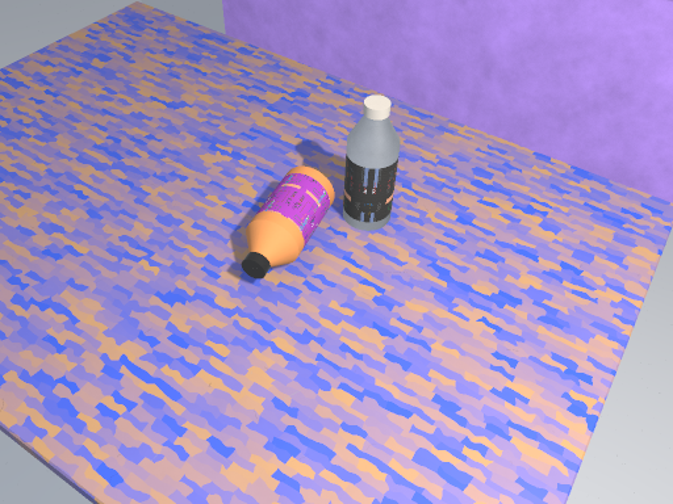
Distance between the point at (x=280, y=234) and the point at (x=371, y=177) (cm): 13 cm
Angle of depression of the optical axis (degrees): 47°
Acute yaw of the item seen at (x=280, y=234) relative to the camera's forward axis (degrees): 21°
